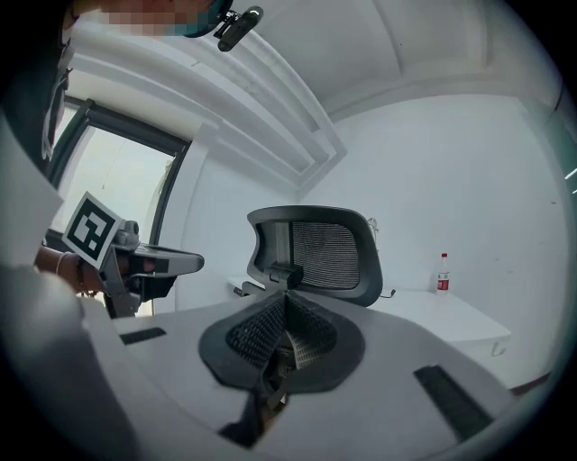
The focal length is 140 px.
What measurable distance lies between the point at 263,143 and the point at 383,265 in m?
1.31

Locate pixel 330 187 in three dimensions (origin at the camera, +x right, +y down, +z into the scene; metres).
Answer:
(0.361, -0.345, 1.145)

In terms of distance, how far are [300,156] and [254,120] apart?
0.55m

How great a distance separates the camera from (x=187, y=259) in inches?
5.94

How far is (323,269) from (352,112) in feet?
5.56

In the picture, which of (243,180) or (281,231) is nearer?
(281,231)

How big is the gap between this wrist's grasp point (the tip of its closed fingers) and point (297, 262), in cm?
15.8

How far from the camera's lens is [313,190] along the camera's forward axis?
4.144 ft

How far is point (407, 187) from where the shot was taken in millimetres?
741

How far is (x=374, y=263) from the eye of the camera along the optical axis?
0.725 ft

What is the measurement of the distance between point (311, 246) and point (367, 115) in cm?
154.8

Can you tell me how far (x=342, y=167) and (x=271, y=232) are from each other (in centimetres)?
108.3

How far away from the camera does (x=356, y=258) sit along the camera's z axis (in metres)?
0.23

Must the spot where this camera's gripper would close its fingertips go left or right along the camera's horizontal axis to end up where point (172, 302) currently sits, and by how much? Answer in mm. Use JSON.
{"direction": "left", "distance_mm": 567}

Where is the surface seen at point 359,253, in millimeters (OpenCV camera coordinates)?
(126, 48, 228)

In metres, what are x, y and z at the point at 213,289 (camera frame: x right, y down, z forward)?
(-0.447, 0.369, 0.702)

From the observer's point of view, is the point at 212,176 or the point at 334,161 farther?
the point at 334,161

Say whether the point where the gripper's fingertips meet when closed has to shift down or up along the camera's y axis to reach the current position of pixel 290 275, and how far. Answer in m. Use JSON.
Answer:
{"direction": "down", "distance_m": 0.033}

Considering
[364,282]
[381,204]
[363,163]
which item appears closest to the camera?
[364,282]

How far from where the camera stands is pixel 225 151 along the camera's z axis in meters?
0.82

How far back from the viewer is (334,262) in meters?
0.24

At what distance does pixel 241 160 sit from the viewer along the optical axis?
91.3cm

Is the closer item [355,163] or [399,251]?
[399,251]

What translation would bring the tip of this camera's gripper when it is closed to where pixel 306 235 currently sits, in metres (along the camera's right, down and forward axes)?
(0.038, -0.037, 0.142)

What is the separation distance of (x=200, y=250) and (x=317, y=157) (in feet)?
4.07

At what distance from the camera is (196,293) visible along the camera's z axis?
2.051 ft

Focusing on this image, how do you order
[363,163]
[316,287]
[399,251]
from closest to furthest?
[316,287]
[399,251]
[363,163]
